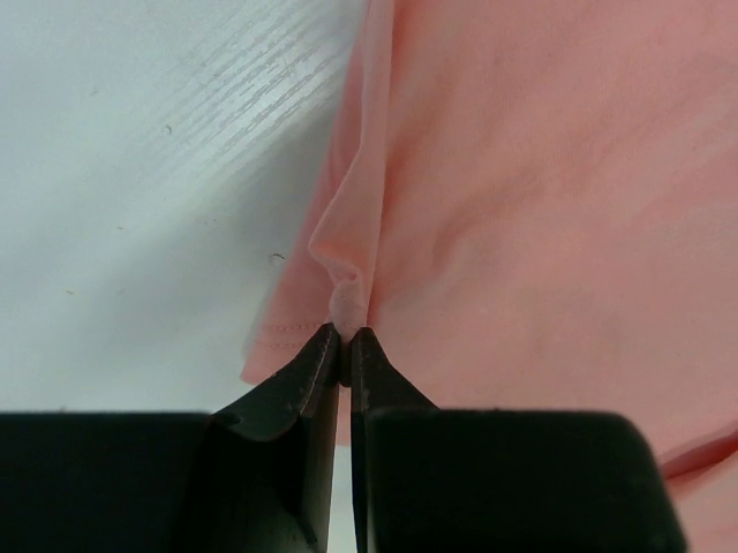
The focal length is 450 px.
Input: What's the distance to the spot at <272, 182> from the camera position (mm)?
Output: 150 millimetres.
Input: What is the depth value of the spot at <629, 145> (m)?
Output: 0.143 metres.
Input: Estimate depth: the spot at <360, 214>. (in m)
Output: 0.150 metres.
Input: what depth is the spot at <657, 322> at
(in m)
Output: 0.174 metres.
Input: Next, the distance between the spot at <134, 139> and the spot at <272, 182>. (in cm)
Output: 4.6 centimetres.
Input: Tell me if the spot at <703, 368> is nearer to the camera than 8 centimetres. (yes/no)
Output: No.
